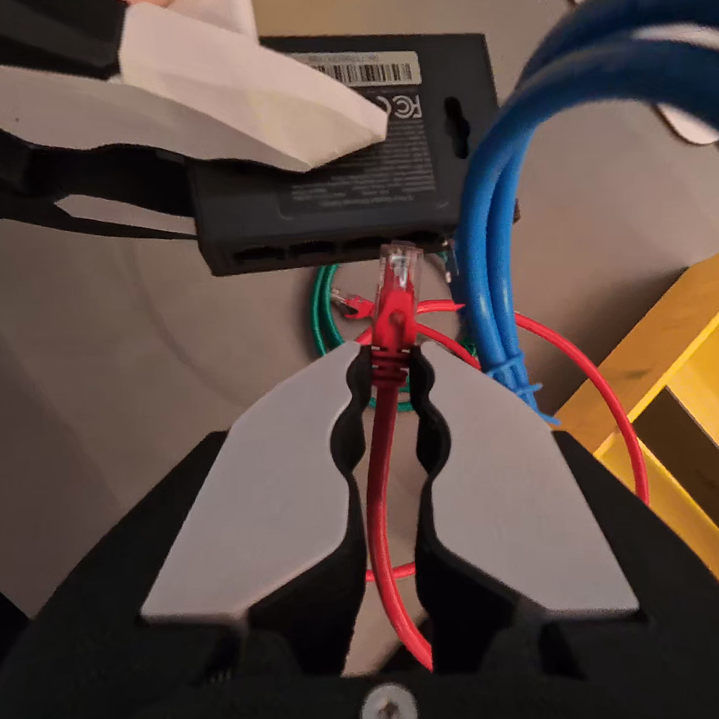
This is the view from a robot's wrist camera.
Judging by eye, the spot at pixel <538, 455> is 8.6cm from the camera.
Judging by eye, the spot at pixel <213, 240> is 11.9cm from the camera.
Judging by eye, the spot at pixel <247, 551> is 7.2cm from the camera.
Judging by eye, the spot at pixel <502, 292> is 11.8cm from the camera.
Judging by eye, the spot at pixel <409, 311> is 13.2cm from the camera.
Judging by eye, the spot at pixel <580, 150> is 35.9cm from the camera.
Measured in 3D, the distance from the spot at pixel <590, 349> to the spot at pixel <247, 551> is 33.7cm.
